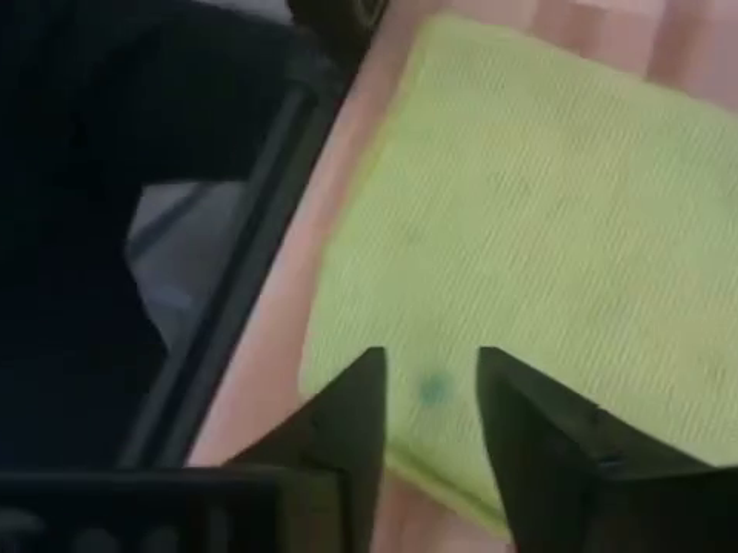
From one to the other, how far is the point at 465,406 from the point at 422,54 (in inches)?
4.93

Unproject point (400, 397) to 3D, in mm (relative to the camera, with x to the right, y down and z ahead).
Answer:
(10, 37, 151)

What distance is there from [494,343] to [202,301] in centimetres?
9.6

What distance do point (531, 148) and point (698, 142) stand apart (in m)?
0.053

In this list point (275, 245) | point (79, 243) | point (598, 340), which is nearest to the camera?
point (598, 340)

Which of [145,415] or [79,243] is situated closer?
[145,415]

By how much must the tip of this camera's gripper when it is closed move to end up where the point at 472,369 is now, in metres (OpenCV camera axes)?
(0.018, 0.009, 0.041)

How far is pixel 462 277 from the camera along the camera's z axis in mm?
158

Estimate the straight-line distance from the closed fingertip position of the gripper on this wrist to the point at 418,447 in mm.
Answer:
49

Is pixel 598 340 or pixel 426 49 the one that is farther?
pixel 426 49

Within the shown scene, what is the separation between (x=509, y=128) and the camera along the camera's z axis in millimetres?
169

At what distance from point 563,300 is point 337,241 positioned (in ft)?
0.244

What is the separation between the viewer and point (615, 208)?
0.157 meters

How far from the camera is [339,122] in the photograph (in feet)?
0.589

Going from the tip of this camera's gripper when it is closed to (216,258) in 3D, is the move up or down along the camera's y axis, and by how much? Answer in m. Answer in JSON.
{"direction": "up", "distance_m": 0.025}

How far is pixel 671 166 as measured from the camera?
0.158m

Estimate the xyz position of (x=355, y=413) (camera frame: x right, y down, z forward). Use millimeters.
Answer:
(-2, 20, 72)

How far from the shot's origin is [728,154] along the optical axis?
15.6 cm

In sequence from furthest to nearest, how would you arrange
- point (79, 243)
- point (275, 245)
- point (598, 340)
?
point (79, 243) > point (275, 245) > point (598, 340)

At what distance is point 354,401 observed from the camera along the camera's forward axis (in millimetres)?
76

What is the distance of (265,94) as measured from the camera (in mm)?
187

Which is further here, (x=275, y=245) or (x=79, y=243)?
(x=79, y=243)

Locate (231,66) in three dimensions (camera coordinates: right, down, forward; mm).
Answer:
(-53, -80, 192)

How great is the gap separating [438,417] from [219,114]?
134mm

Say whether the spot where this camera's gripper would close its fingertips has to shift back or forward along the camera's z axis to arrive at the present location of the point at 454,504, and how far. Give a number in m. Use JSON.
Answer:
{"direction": "forward", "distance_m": 0.032}

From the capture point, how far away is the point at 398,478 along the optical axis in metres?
0.145

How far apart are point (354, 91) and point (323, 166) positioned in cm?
3.1
